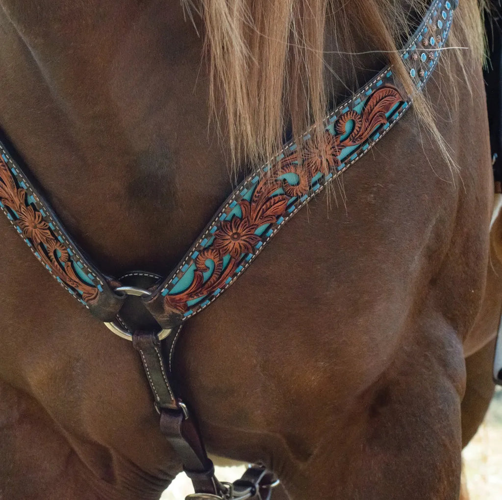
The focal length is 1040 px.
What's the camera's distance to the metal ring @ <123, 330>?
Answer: 104.9 cm
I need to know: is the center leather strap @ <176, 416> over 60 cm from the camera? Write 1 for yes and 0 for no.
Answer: 1
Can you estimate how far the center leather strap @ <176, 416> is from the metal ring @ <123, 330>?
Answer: 10.6 cm
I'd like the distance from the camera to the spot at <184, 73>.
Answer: 98.1 cm
